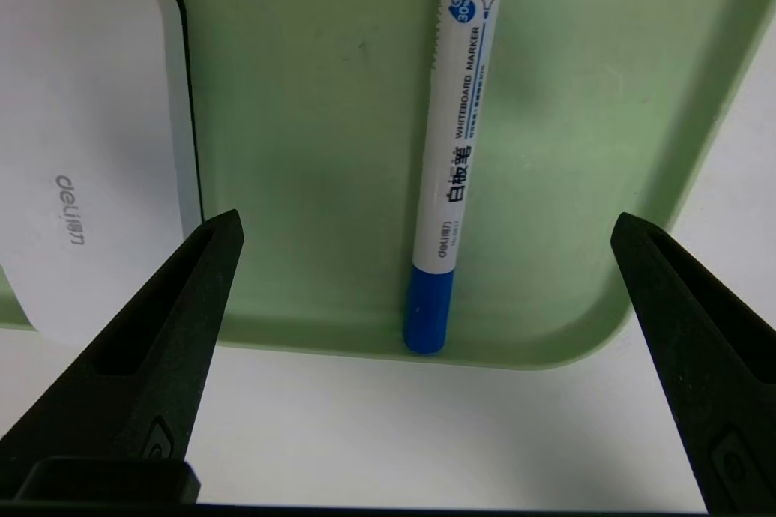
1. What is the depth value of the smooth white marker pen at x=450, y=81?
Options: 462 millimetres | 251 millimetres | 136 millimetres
136 millimetres
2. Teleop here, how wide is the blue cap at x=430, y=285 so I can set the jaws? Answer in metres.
0.016 metres
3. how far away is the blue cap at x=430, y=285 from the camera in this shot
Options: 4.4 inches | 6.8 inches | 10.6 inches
6.8 inches
